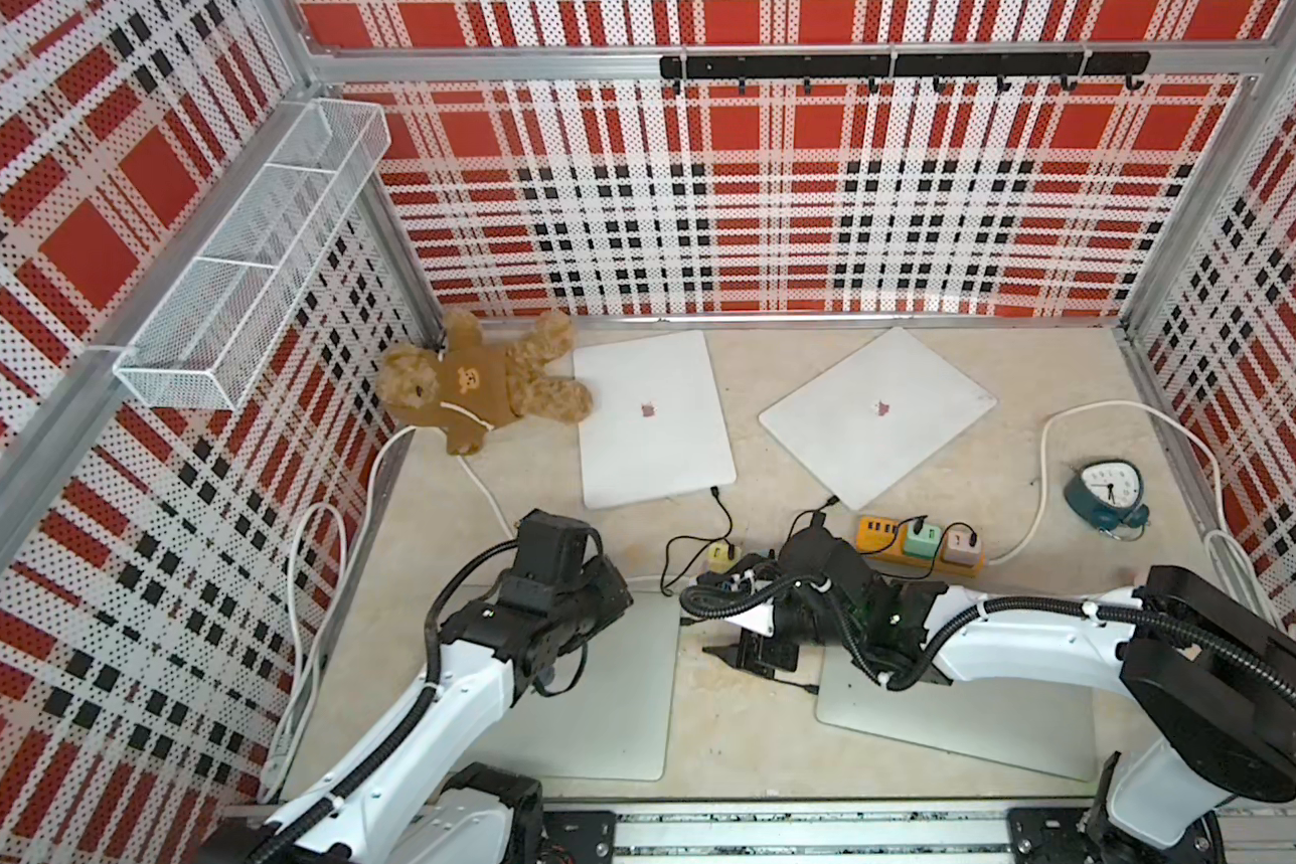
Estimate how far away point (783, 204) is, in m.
1.121
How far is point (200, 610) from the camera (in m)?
0.754
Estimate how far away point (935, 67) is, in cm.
89.9
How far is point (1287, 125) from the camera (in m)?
0.925
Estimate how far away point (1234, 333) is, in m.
1.028
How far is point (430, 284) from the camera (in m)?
1.210
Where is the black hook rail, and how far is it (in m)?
(808, 68), 0.897 m
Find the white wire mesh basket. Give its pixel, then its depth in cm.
(205, 343), 69.5 cm
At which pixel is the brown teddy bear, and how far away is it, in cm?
(467, 385), 104.7 cm
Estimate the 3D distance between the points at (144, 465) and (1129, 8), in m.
1.160
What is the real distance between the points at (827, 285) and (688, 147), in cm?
35.4
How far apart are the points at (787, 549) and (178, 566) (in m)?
0.601
